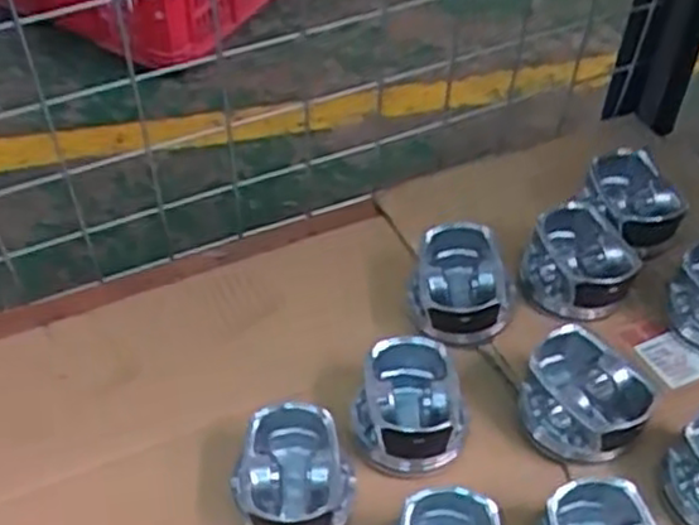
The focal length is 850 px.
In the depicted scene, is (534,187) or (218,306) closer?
(218,306)

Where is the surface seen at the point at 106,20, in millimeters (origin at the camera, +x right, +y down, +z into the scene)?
(-323, -319, 1130)

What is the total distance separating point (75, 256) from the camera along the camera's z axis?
95.6 centimetres

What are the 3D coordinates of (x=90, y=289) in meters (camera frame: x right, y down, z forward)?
(-0.201, 0.021, 0.643)

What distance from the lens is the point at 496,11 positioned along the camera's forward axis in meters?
1.30

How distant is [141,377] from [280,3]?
0.92 metres

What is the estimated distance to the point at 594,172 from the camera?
0.67 m

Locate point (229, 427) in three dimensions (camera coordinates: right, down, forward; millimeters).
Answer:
(-82, 113, 568)

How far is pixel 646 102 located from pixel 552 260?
0.22 m

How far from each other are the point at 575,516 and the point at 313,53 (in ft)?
2.83

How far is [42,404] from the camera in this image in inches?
21.87

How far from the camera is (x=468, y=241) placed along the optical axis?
612 mm

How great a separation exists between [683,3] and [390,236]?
0.934 feet

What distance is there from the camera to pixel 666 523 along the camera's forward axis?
505 millimetres

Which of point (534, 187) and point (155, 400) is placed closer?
point (155, 400)

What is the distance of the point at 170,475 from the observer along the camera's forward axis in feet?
1.78

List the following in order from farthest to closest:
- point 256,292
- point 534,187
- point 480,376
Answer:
1. point 534,187
2. point 256,292
3. point 480,376

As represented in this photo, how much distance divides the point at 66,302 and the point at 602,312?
396mm

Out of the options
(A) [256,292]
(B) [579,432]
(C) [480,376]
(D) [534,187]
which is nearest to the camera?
(B) [579,432]

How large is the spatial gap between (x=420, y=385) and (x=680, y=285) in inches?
7.79

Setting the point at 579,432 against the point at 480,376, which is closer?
the point at 579,432

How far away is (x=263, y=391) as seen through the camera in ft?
1.90

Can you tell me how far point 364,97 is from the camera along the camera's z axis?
111.2 centimetres
